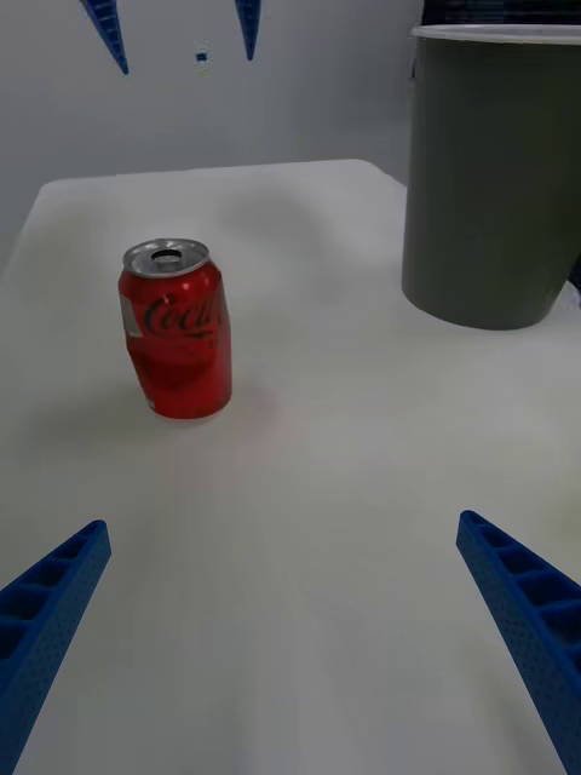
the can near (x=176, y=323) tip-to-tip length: 0.127 metres
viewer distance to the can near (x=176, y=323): 0.295 metres
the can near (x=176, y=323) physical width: 0.067 metres
